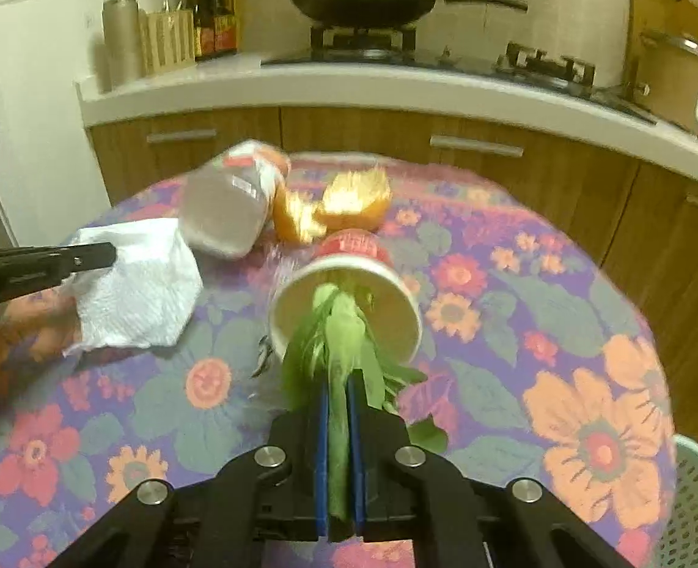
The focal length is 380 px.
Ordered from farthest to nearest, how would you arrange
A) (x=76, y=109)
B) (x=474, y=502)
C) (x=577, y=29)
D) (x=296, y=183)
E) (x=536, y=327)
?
(x=577, y=29) → (x=76, y=109) → (x=296, y=183) → (x=536, y=327) → (x=474, y=502)

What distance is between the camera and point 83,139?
0.544 m

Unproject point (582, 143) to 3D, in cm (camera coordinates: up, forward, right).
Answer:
(21.7, 47.0, 36.1)

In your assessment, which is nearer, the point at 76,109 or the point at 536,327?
the point at 536,327

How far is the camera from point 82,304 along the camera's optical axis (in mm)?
220

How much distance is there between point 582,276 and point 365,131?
0.365 meters

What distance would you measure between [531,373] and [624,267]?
0.563 meters

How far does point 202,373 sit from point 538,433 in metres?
0.210

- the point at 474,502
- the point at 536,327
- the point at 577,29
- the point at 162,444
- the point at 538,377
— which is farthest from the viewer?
the point at 577,29

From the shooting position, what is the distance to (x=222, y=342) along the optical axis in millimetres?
241

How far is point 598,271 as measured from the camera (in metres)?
0.309

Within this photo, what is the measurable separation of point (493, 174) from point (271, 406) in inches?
19.22

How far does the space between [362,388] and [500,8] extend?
3.646 ft

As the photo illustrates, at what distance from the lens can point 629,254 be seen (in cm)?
57.1

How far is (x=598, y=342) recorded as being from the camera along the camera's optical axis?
24.2 centimetres

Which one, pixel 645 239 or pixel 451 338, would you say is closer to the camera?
pixel 451 338

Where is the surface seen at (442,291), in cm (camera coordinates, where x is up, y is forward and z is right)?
(-0.5, 28.4, 7.2)

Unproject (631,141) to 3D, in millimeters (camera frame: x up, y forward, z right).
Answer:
(225, 436, 443)

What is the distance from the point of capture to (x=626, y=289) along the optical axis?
0.623 meters

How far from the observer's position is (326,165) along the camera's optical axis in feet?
1.469

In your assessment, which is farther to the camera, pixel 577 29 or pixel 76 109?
pixel 577 29

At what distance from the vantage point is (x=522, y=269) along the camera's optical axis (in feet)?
1.002

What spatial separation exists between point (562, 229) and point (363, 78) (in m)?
0.411
